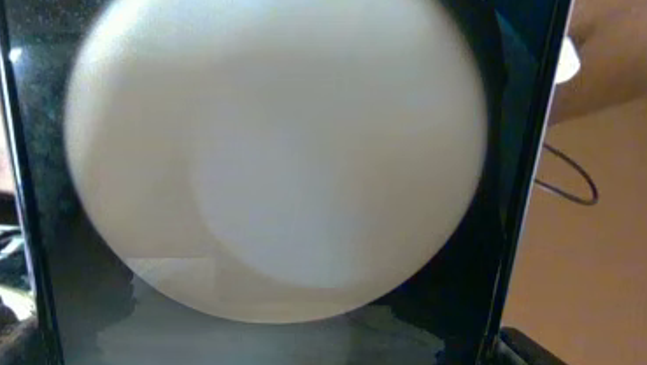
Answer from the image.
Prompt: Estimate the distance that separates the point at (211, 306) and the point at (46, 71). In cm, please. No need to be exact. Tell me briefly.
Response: Somewhere around 4 cm.

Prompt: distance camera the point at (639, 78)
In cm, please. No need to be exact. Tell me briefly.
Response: It's about 74 cm away.

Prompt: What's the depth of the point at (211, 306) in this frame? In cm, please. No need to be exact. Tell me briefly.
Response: Approximately 9 cm.

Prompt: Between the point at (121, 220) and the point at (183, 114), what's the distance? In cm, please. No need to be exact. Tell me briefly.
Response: It's about 2 cm.

